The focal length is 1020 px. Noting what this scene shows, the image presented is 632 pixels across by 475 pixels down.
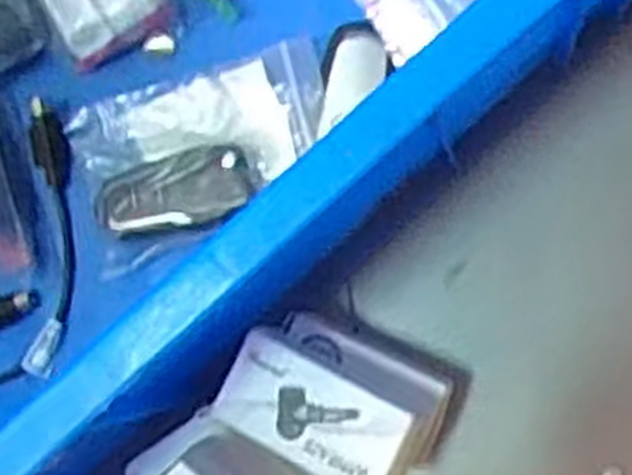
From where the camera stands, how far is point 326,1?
1.416 feet

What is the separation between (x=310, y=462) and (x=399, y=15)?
6.77 inches

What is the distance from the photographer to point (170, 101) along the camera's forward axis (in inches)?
17.47

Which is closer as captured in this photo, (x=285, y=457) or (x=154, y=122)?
(x=285, y=457)

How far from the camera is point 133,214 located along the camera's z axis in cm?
43.7

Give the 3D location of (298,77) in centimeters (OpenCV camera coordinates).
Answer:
(-0.7, -6.8, 42.9)

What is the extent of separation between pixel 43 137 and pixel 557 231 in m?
0.228

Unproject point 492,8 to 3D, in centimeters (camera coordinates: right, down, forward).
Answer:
(5.0, -6.4, 28.2)

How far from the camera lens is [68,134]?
447 millimetres

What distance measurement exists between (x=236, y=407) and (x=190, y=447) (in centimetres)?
2.2

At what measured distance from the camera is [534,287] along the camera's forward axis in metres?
0.431

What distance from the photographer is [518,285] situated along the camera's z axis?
1.414ft

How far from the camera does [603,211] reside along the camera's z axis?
0.430m

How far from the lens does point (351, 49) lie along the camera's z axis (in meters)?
0.421

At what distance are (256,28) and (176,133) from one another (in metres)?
0.057

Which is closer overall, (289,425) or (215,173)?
(289,425)

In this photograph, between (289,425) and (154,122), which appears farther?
(154,122)

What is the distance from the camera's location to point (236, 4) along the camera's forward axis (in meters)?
0.443

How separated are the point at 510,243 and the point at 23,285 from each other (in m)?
0.211

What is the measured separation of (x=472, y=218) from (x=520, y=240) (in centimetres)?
2.3

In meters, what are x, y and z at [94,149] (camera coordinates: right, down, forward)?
(-0.096, -0.038, 0.445)
